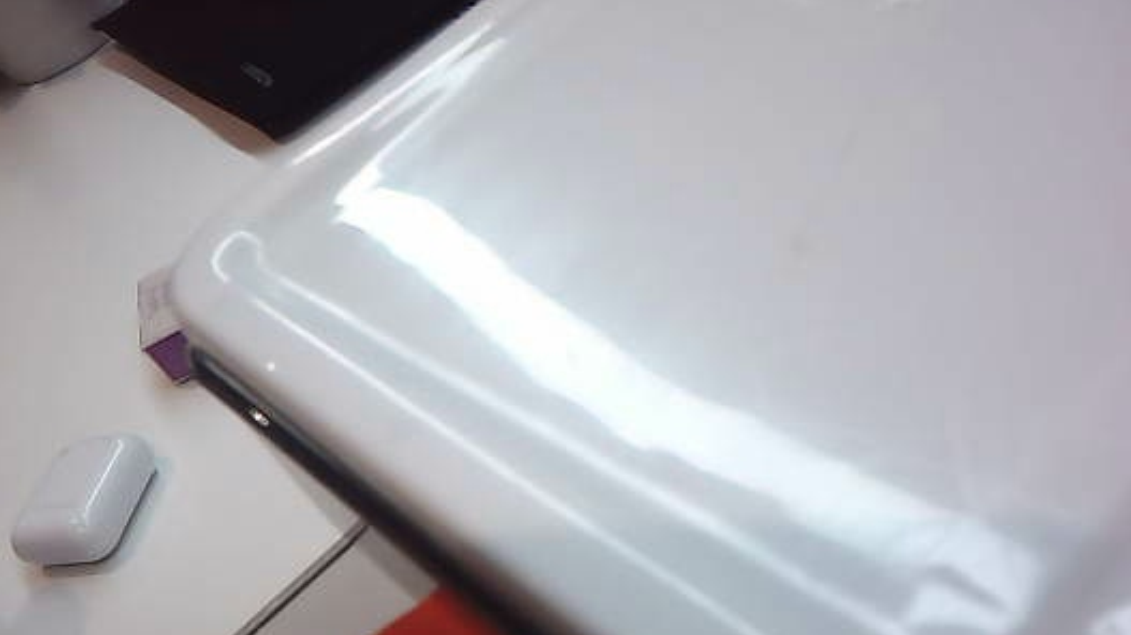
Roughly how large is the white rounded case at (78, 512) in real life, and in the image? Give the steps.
True size ≈ 5.7 cm
Edges: (48, 567), (124, 433)
Size in pixels = sqrt((124 - 48)^2 + (567 - 433)^2) = 154 px
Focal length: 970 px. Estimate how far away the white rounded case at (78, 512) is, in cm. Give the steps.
Depth = focal length * true size / size in pixels = 970 * 5.7 / 154 = 35.9 cm
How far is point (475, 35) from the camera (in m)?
0.15
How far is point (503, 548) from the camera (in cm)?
8.3
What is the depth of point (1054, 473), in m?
0.07
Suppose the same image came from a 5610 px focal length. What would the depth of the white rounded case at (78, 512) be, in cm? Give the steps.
Depth = focal length * true size / size in pixels = 5610 * 5.7 / 154 = 207.6 cm
